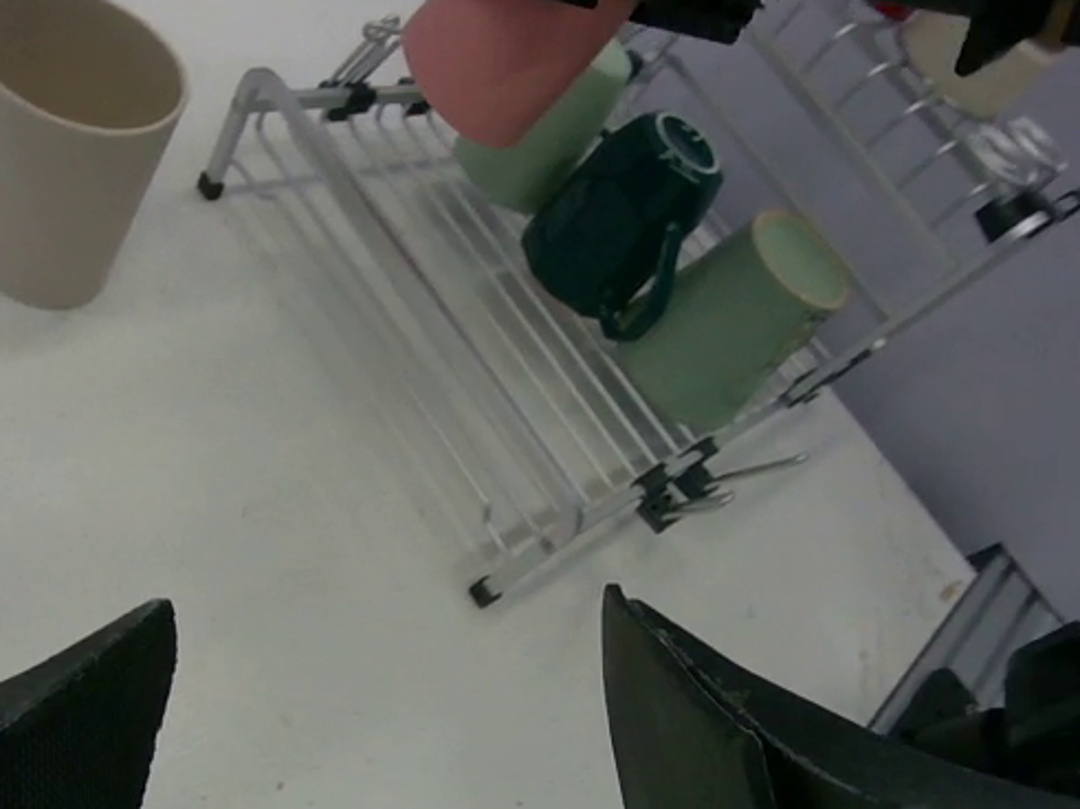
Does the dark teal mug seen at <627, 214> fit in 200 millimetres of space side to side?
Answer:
yes
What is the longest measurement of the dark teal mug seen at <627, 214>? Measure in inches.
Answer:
4.8 inches
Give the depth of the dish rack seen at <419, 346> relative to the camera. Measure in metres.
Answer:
0.542 metres
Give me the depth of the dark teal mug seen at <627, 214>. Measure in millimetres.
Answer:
501 millimetres
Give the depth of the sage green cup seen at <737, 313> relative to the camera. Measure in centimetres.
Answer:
49.7 centimetres
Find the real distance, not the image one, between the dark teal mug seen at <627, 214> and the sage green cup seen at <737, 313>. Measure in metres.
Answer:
0.086 metres
